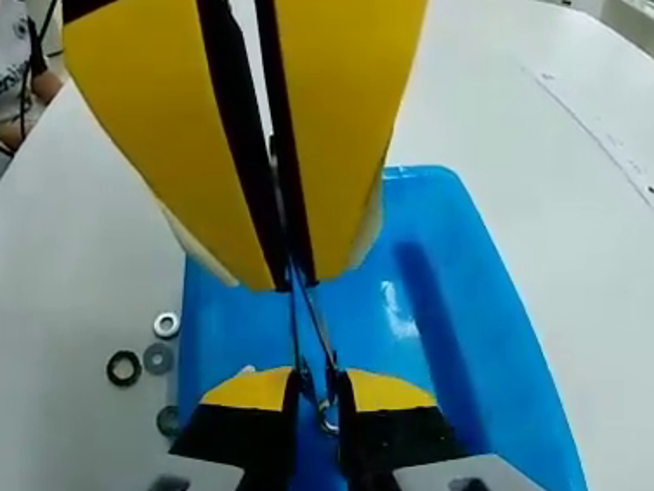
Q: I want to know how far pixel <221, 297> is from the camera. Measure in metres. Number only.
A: 0.165
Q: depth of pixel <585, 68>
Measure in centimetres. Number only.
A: 40.3
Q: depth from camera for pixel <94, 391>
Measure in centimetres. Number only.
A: 14.3
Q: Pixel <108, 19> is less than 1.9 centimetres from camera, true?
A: Nope
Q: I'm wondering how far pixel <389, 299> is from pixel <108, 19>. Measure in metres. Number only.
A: 0.167
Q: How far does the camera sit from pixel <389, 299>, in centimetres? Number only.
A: 18.0
